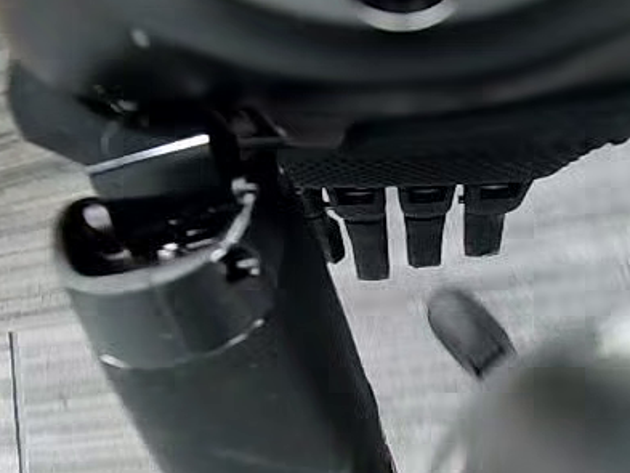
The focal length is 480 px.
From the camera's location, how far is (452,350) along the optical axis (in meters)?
0.530

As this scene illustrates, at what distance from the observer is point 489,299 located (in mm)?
537

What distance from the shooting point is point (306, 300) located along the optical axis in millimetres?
75

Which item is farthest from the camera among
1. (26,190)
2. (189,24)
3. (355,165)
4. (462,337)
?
(26,190)

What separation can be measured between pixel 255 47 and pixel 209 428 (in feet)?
0.178

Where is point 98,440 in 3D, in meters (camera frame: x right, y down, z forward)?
(-0.294, 0.279, 0.671)

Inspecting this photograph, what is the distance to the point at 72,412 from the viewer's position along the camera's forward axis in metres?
0.692

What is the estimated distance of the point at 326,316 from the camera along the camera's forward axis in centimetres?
7.9

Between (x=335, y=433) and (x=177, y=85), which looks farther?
(x=335, y=433)

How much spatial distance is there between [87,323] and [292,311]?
2.7cm

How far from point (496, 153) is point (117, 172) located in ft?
0.164

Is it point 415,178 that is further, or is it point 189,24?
point 415,178

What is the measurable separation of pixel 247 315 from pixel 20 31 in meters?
0.039

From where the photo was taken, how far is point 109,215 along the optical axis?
71mm

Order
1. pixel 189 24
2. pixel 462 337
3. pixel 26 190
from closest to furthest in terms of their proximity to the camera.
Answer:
1. pixel 189 24
2. pixel 462 337
3. pixel 26 190

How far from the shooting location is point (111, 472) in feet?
2.153

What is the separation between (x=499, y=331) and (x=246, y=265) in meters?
0.520

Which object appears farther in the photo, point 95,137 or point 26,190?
point 26,190

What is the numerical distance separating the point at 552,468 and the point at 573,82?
6.8 centimetres

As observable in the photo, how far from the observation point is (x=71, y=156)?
0.068 meters

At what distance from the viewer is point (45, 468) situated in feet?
2.267

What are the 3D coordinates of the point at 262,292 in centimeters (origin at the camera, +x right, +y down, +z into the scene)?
(-0.7, 0.8, 6.8)

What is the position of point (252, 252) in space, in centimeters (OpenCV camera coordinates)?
(-0.8, 0.2, 6.6)
